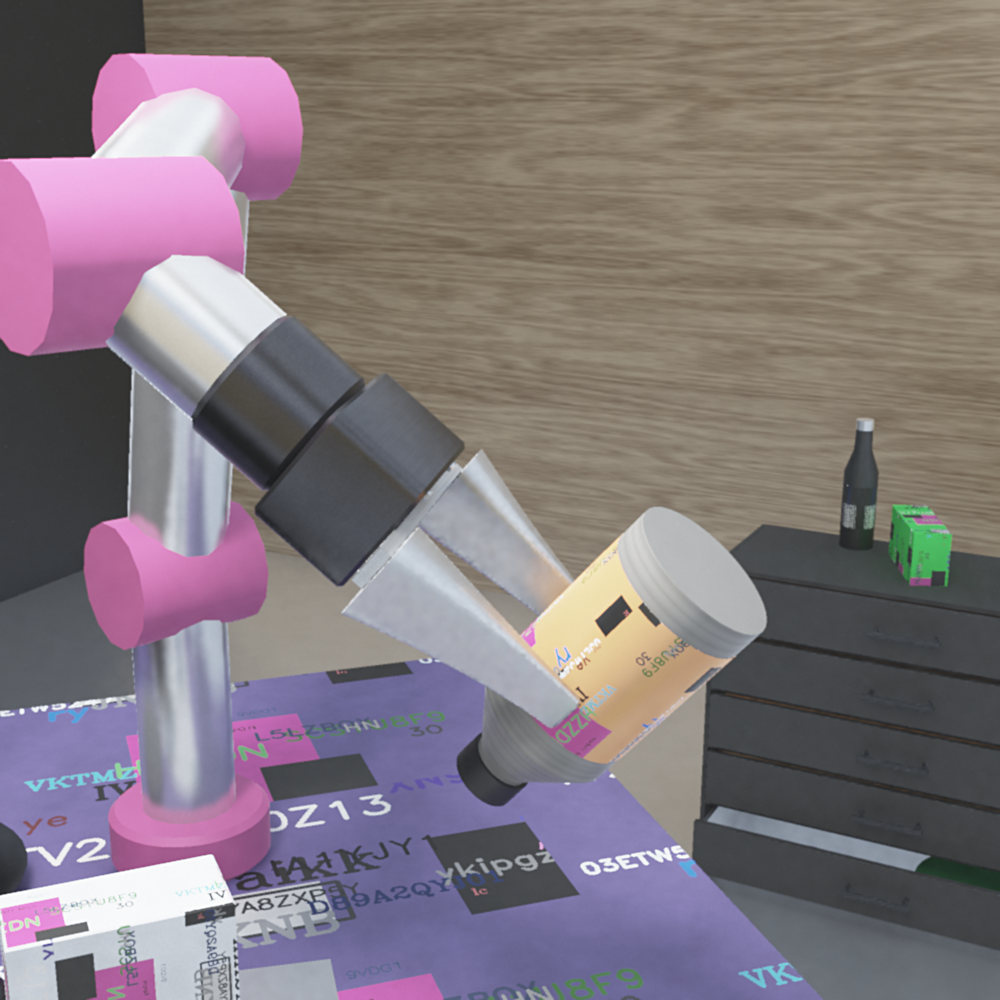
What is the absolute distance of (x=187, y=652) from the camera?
83.9 centimetres

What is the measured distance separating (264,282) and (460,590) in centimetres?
368.7

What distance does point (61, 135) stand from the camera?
3862mm

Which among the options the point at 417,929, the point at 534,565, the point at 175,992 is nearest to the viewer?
the point at 175,992

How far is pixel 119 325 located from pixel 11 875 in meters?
0.43

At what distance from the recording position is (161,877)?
53.9 cm

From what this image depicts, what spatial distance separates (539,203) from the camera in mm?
3650

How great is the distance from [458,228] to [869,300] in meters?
1.10

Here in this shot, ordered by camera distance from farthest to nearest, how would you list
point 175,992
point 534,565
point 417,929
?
point 417,929, point 534,565, point 175,992

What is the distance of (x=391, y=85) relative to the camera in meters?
3.77

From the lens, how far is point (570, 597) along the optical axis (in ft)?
1.87

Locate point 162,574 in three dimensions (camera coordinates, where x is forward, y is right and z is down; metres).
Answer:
(0.808, -0.190, 0.042)

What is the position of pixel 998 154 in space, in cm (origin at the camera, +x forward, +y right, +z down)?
(311.8, 108.5, -75.2)

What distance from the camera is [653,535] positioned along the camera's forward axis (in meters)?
0.55

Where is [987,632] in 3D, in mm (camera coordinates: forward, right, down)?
(2248, 765, 208)

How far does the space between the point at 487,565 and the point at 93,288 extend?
0.20m

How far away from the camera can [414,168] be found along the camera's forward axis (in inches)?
149.33

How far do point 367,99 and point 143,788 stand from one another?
3.19 m

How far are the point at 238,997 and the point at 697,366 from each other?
10.246ft

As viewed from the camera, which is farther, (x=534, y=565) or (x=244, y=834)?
(x=244, y=834)

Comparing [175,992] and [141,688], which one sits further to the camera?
[141,688]

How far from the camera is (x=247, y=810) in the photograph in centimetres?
88.4
